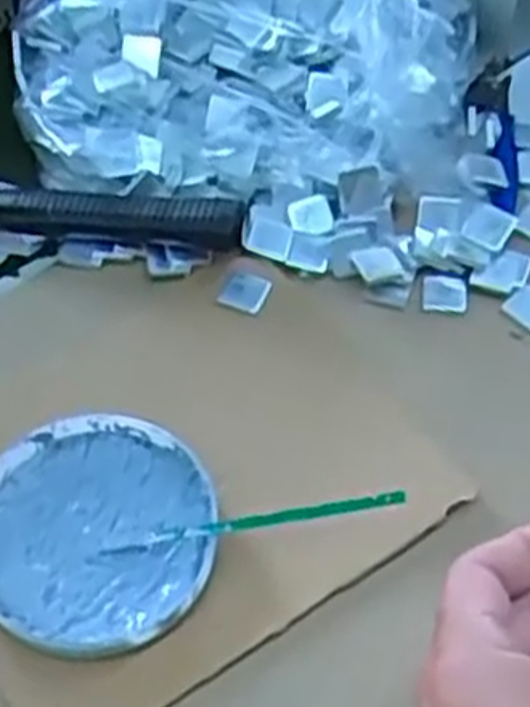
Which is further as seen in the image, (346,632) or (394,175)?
(394,175)

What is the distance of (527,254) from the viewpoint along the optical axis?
1.808 ft

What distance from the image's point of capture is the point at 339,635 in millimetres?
438

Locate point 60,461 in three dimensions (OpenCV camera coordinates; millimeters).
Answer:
(-88, 47, 481)

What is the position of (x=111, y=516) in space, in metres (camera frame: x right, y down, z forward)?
(-0.064, 0.068, 0.469)

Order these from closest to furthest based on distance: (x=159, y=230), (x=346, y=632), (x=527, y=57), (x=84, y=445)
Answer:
(x=346, y=632) < (x=84, y=445) < (x=159, y=230) < (x=527, y=57)

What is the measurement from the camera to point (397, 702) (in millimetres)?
424

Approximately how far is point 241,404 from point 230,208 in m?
0.095

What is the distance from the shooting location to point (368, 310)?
53.5cm

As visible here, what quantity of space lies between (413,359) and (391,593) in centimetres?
11.8

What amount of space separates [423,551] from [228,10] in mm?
297

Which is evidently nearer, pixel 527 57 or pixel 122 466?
pixel 122 466

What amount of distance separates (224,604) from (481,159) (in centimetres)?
26.1

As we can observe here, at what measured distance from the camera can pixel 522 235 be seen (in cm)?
55.8

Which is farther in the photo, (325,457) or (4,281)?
(4,281)

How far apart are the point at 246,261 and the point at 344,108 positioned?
90mm

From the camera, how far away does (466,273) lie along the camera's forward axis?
539mm

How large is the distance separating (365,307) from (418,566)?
13.5cm

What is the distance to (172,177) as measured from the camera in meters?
0.567

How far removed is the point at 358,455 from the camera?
1.616 feet

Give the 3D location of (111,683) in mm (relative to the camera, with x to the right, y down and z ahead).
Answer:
(-59, 127, 428)

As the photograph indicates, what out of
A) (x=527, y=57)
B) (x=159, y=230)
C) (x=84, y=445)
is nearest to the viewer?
(x=84, y=445)

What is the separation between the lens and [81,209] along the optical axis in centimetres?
54.9
